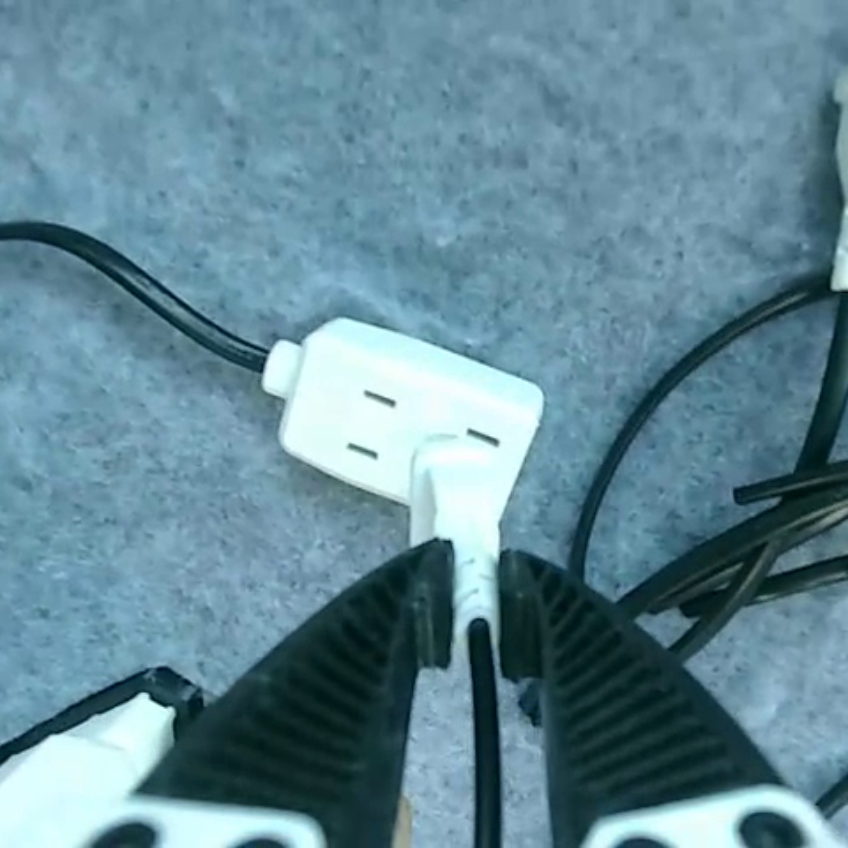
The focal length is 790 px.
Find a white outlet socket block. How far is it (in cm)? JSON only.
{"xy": [366, 389], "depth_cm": 15.4}
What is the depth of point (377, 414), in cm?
15.5
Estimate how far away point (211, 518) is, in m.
0.183
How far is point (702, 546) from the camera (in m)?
0.160
